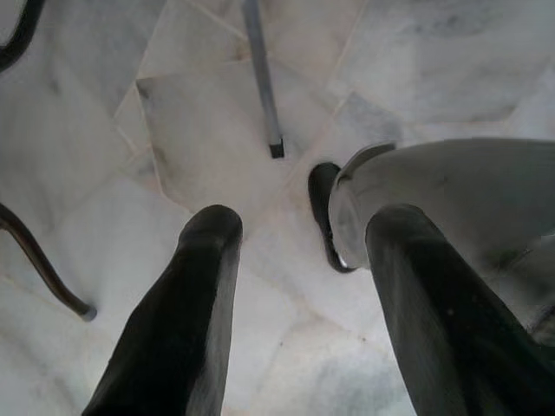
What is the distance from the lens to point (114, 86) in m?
0.564

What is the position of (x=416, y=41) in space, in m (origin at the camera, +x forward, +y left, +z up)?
(0.541, -0.216, 0.267)

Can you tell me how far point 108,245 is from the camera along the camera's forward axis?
1.933 ft

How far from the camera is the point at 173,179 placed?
22.71 inches

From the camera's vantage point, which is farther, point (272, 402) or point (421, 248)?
point (272, 402)

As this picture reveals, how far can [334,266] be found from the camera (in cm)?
57.6

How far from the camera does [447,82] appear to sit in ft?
1.789

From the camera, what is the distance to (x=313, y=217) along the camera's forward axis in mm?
574

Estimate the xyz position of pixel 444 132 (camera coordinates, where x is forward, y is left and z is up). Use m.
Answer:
(0.554, -0.265, 0.127)

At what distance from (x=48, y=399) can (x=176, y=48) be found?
64.7 cm

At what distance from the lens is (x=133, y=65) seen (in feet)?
1.837

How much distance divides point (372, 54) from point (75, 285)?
0.624m

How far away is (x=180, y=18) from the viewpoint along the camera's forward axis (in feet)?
1.804

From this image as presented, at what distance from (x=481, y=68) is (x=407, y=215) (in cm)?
57.7

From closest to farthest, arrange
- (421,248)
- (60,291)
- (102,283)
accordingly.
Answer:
(421,248), (60,291), (102,283)

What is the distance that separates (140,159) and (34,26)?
21.8cm

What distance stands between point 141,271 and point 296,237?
0.269 meters

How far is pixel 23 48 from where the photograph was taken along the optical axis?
418 mm

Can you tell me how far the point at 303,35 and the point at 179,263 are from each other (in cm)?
55.8

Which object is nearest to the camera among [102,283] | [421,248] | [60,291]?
[421,248]

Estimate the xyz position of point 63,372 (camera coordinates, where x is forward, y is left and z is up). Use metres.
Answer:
(0.609, 0.378, -0.283)

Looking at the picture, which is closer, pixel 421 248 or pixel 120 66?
pixel 421 248

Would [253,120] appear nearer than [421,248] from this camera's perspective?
No
